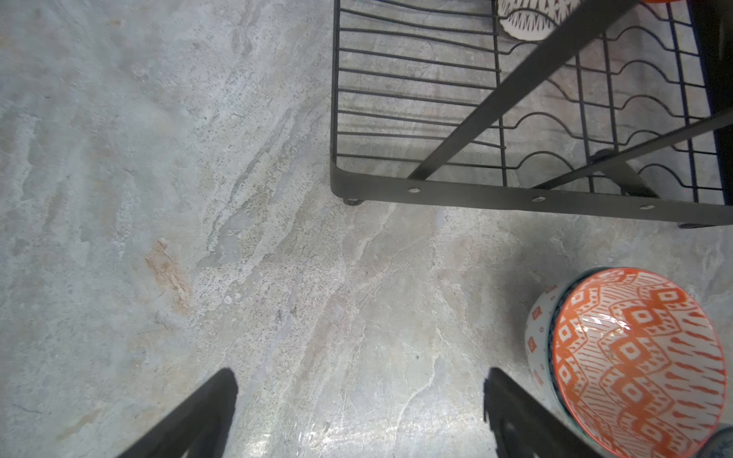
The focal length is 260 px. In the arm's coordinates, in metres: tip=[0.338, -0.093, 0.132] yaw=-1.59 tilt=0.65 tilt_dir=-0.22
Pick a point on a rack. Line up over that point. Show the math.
Rack: at (571, 123)
Where the gripper would land: (340, 323)
Gap right in the picture ~ 0.240 m
Gap up in the picture ~ 0.183 m
Picture right, in the arm's axes = (cos(yaw), sin(yaw)) = (cos(-1.59), sin(-1.59)) = (-0.019, -1.000)
Picture up, in the arm's axes = (-sin(yaw), cos(yaw)) = (1.000, -0.019)
Move = gap right * picture right + gap up * picture up = 0.240 * (-0.019, -1.000) + 0.183 * (1.000, -0.019) = (0.178, -0.243) m
New position = tip + move = (0.338, -0.093) + (0.178, -0.243) = (0.516, -0.336) m
Length of the move = sqrt(0.178**2 + (-0.243)**2) = 0.301 m
Lined up before the move (within 0.02 m)? 0.301 >= 0.02, so no
